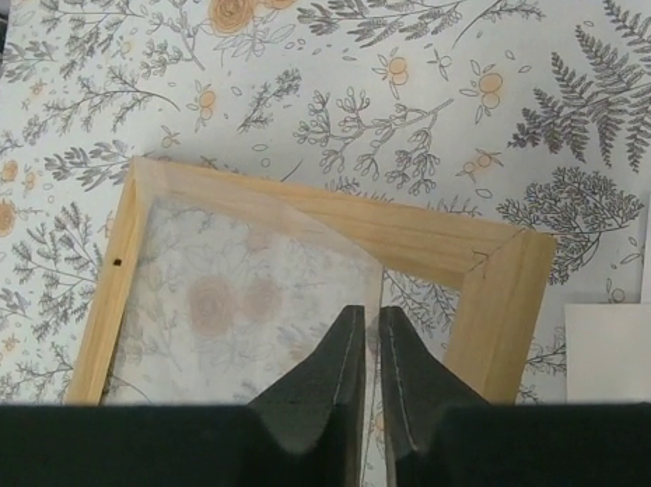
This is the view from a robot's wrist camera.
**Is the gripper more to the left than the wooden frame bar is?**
yes

